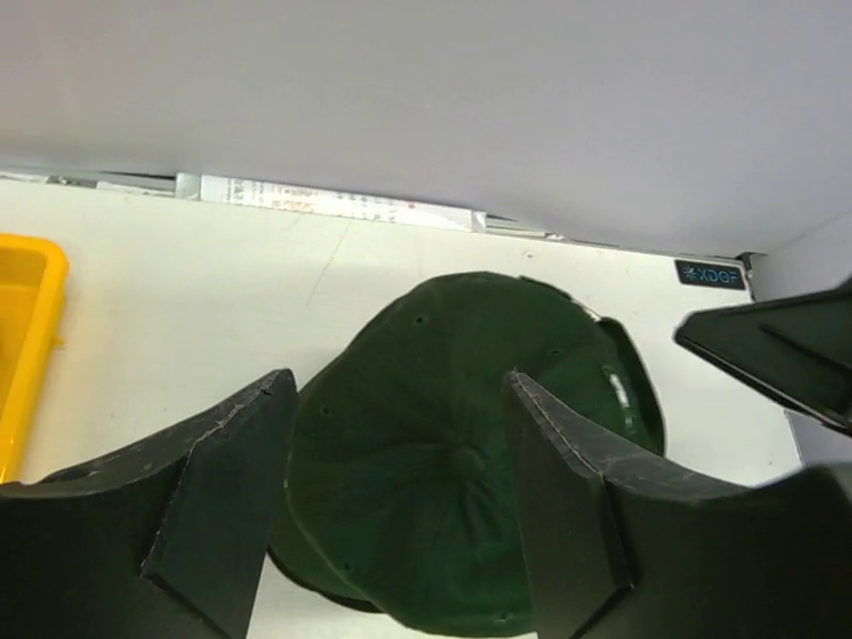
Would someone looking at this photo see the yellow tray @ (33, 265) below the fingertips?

no

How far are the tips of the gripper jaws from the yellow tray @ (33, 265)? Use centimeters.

36.7cm

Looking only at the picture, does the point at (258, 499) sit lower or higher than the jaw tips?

lower

